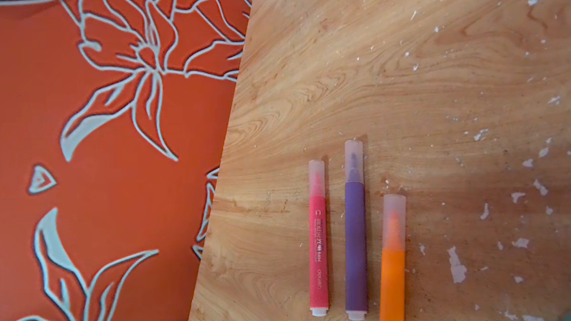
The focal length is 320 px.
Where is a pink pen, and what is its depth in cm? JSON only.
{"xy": [316, 165], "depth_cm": 31.5}
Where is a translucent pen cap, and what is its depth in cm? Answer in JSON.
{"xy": [395, 201], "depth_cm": 22.3}
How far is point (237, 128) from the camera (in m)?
0.557
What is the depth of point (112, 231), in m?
0.538
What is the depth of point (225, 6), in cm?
67.2
